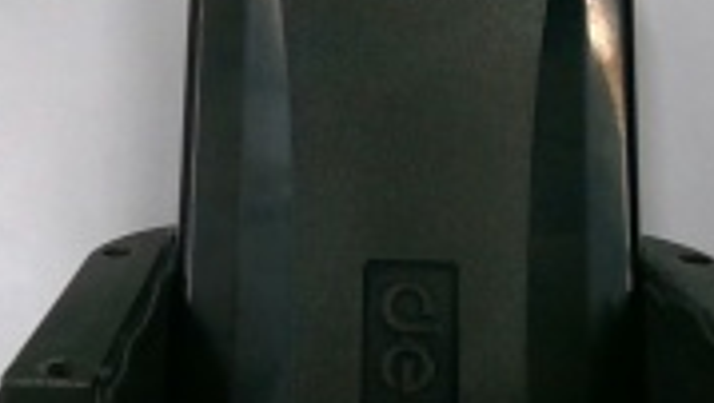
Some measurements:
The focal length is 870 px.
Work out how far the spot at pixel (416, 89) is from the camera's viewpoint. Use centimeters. 8.4
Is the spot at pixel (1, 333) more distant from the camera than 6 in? No
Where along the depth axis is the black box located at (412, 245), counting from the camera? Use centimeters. 8.1
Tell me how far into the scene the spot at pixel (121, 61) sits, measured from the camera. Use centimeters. 12.1
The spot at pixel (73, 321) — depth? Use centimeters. 7.1
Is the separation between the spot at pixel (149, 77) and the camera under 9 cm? No
